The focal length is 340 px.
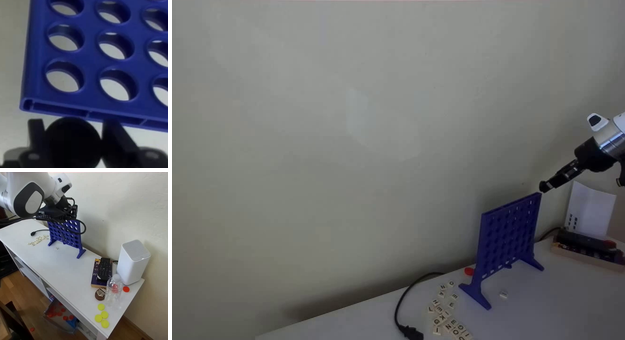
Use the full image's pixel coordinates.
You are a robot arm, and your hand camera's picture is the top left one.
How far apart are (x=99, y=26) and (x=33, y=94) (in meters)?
0.07

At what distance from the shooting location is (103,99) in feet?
0.68

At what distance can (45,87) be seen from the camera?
0.643 ft

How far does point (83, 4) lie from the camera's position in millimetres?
242

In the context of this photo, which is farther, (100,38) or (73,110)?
(100,38)

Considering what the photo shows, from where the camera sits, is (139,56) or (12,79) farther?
(12,79)

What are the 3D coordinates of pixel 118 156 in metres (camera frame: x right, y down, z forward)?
(0.014, 0.031, 0.146)

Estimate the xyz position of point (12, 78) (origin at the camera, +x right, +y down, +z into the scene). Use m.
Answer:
(-0.073, -0.006, 0.344)

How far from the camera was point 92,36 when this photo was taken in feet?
0.75

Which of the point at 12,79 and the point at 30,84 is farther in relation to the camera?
the point at 12,79

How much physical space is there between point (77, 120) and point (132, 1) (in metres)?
0.12

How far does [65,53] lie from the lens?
214 millimetres

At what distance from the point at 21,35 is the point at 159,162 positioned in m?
0.28

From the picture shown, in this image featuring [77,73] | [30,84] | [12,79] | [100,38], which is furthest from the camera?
[12,79]

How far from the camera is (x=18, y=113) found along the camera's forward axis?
327mm

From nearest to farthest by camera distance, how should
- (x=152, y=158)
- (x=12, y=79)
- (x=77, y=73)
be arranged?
1. (x=152, y=158)
2. (x=77, y=73)
3. (x=12, y=79)

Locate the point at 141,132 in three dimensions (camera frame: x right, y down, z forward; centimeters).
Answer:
(6.3, 5.7, 40.4)

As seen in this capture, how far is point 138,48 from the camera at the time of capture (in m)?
0.23

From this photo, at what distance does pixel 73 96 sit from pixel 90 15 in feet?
0.22

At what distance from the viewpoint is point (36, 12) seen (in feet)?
0.74

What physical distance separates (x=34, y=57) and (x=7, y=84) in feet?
0.46

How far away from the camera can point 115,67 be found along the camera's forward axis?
22.1 centimetres
